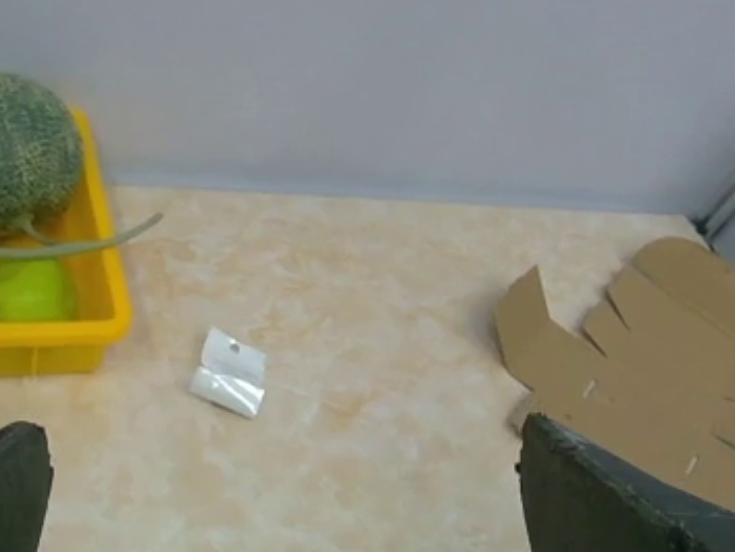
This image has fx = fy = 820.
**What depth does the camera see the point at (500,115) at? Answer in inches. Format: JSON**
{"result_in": 32.6}

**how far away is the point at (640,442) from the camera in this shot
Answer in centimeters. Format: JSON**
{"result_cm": 71.6}

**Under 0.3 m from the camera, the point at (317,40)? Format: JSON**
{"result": false}

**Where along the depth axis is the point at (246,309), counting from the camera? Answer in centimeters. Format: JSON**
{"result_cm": 66.2}

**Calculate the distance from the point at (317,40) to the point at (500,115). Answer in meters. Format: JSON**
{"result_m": 0.221}

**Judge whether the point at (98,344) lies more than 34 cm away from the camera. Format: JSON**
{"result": true}

